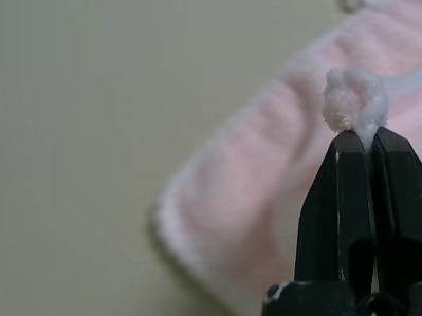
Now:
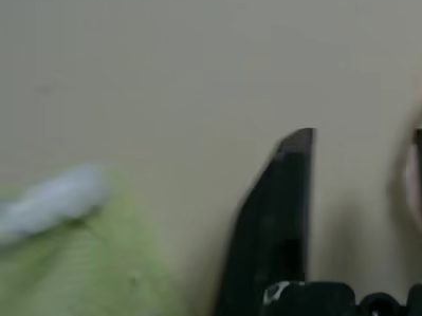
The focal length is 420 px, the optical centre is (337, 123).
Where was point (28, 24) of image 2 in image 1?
out of view
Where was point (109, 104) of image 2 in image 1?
out of view
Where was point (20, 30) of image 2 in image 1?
out of view
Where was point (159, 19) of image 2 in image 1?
out of view
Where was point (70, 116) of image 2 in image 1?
out of view
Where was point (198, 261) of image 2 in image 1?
out of view
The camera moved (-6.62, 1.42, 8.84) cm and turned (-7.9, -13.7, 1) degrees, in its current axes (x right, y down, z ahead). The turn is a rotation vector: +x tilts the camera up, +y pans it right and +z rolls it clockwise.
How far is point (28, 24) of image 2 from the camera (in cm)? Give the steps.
Same point in image 1: out of view, so can't triangulate
Depth ≈ 22.6 cm
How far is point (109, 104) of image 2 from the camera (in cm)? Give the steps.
Same point in image 1: out of view, so can't triangulate
Depth ≈ 18.8 cm
